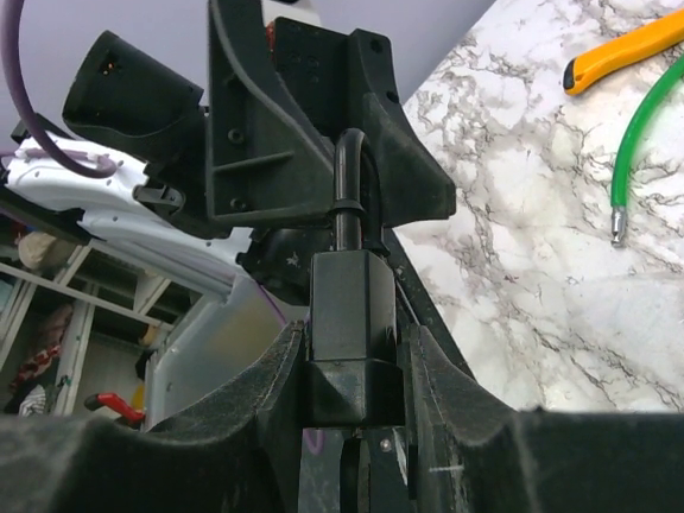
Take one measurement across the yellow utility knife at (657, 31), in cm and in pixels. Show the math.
True size ≈ 2.7 cm
Edges: (653, 21), (666, 48)
Apparent size = √((666 − 653)² + (48 − 21)²) = 30 px
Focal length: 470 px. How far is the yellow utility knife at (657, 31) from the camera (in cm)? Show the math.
Distance = focal length × true size / apparent size = 470 × 2.7 / 30 = 42.3 cm
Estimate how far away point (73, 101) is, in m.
0.24
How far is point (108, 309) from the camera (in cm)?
250.7
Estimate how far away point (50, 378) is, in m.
2.25
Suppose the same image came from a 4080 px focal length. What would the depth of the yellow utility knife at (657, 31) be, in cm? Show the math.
Distance = focal length × true size / apparent size = 4080 × 2.7 / 30 = 367.2 cm
